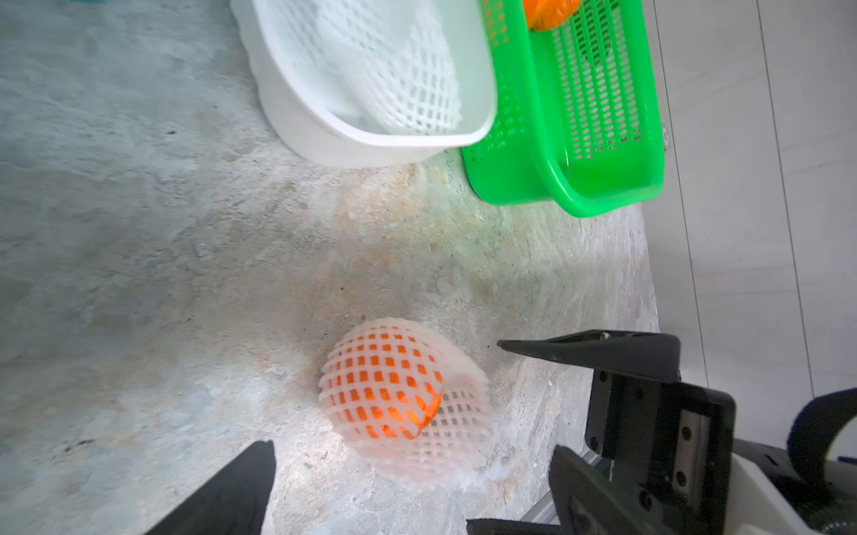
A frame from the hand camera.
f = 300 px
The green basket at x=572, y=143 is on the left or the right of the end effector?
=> Right.
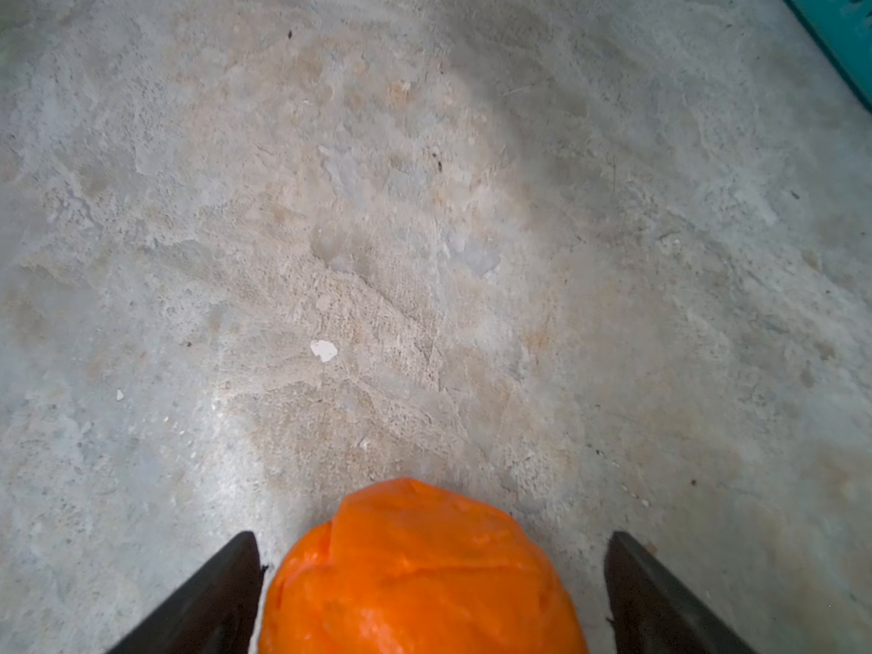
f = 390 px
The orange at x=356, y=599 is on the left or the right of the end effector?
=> Left.
